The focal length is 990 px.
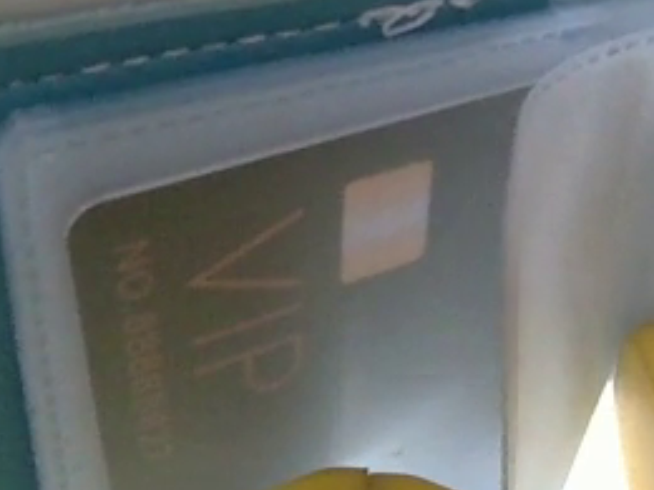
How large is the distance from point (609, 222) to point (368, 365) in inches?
1.14

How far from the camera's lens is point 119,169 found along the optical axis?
2.92 inches

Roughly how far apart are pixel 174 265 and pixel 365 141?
0.019m

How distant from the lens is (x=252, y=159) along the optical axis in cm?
7.9

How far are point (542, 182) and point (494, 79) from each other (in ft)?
0.046

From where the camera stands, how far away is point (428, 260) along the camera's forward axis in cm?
9.4

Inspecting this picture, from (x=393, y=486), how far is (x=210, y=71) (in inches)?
1.57

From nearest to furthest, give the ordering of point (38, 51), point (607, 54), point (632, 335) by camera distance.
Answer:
point (38, 51)
point (607, 54)
point (632, 335)

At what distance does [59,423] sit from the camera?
85 millimetres

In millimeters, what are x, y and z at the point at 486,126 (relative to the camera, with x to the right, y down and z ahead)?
(14, -11, 88)

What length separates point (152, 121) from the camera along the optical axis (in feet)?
0.241

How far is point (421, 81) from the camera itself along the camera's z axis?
3.23 inches

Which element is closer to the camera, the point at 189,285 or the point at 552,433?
the point at 189,285

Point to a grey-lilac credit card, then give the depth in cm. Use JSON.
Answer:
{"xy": [252, 332], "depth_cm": 8.8}

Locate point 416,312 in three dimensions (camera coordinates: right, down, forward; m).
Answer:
(0.009, 0.006, 0.097)

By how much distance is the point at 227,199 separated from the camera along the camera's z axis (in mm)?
80

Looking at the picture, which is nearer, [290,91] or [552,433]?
[290,91]

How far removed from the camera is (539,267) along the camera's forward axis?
0.333ft
